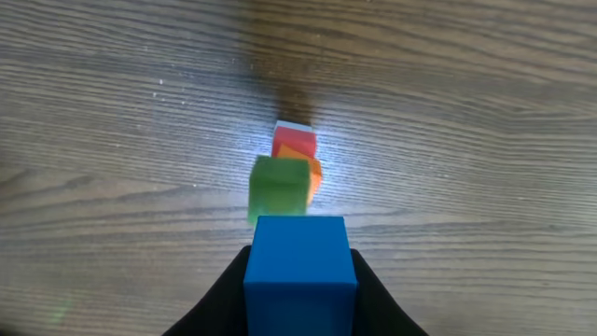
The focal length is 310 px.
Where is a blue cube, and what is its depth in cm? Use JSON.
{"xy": [299, 284], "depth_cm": 6.8}
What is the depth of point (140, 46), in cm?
20.6
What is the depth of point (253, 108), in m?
0.221
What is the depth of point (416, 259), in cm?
26.6
